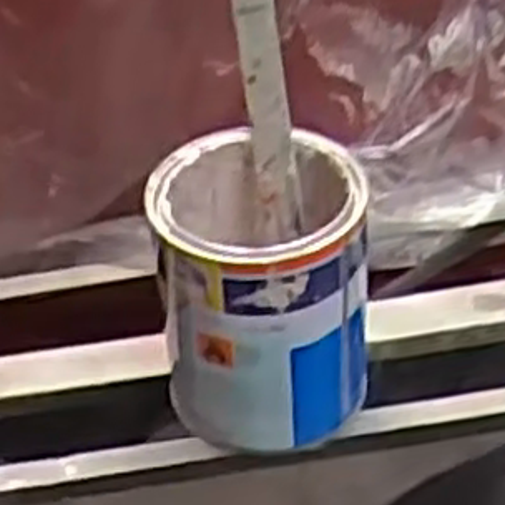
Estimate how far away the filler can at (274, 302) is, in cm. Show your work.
Edge pixels: (249, 128), (249, 453)
True span ≈ 25.0 cm
Span in the image = 453 - 128 = 325 px
Focal length ≈ 1190 px
Distance from the camera = focal length × true span / span in the image = 1190 × 25.0 / 325 = 91.5 cm
